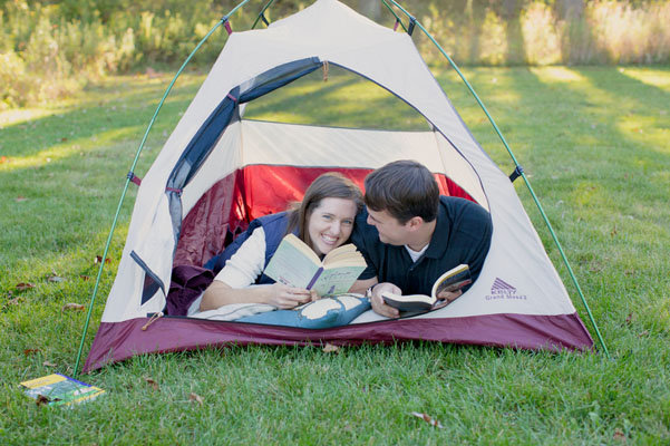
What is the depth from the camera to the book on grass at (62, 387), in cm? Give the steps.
Opposite edges: (19, 384), (104, 394)
Actual size across the line of sight ≈ 28.7 cm
Apparent size = √((104 − 19)² + (394 − 384)²) = 86 px
Focal length ≈ 610 px
Distance = focal length × actual size / apparent size = 610 × 28.7 / 86 = 203.6 cm
